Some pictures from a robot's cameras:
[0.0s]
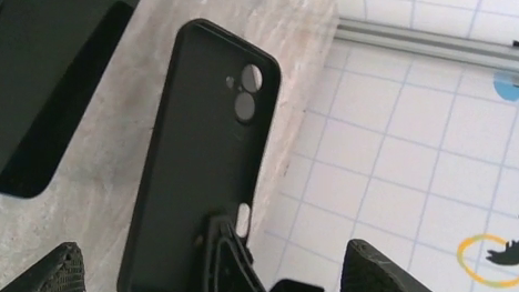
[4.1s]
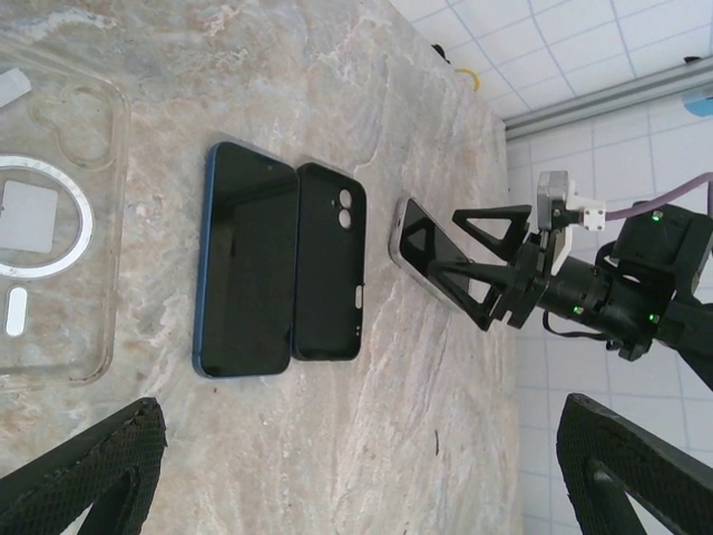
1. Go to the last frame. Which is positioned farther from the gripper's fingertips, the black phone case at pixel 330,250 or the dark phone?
the black phone case
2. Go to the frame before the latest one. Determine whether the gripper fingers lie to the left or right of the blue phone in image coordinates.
right
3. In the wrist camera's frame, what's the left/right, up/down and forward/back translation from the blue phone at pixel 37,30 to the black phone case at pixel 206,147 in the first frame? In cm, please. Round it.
right: 7 cm, then down: 5 cm, then forward: 5 cm
